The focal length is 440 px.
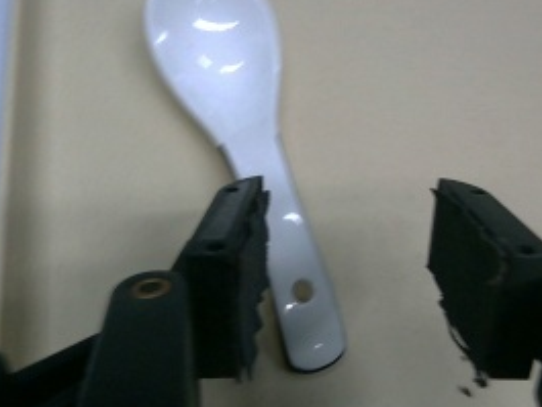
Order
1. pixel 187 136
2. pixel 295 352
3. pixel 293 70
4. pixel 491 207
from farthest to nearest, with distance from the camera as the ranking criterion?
pixel 293 70 → pixel 187 136 → pixel 295 352 → pixel 491 207

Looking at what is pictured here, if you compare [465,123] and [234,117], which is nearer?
[234,117]

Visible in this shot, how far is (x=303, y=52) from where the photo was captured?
17.1 centimetres

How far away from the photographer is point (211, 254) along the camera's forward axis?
0.07 metres

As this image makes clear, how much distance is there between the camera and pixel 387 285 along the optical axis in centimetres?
13.2

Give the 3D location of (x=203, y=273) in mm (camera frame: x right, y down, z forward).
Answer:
(-11, 11, 74)

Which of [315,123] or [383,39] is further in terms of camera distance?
[383,39]

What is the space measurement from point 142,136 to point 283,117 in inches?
1.86

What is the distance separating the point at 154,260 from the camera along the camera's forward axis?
0.12 m

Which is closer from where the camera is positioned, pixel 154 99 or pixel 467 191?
pixel 467 191

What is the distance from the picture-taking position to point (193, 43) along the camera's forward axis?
146mm

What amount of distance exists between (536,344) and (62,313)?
4.11 inches

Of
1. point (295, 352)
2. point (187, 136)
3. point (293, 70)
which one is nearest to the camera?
point (295, 352)

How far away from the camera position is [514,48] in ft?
0.66

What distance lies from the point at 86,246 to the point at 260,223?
55 millimetres

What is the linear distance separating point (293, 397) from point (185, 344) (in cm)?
6.3

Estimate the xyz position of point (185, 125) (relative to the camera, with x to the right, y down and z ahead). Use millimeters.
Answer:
(-27, -25, 146)

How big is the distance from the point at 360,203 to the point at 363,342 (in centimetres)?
4.5

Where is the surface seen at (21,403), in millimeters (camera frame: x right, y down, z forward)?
(-34, 27, 63)

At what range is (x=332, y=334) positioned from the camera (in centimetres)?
12.1

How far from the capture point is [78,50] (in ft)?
0.50

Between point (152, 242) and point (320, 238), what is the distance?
4.9 centimetres

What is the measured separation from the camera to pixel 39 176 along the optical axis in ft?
0.42
